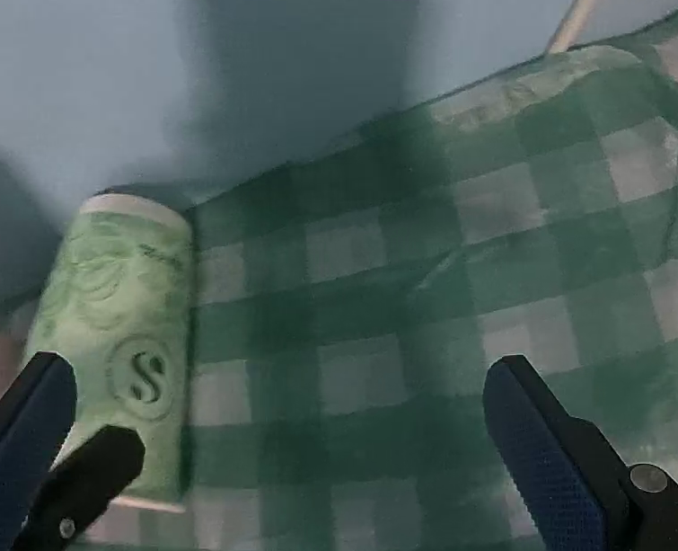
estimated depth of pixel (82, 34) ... 0.168 m
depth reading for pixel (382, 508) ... 0.207 m
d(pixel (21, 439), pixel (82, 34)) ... 0.148 m
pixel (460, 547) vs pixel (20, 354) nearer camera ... pixel (460, 547)
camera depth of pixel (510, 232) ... 0.222 m
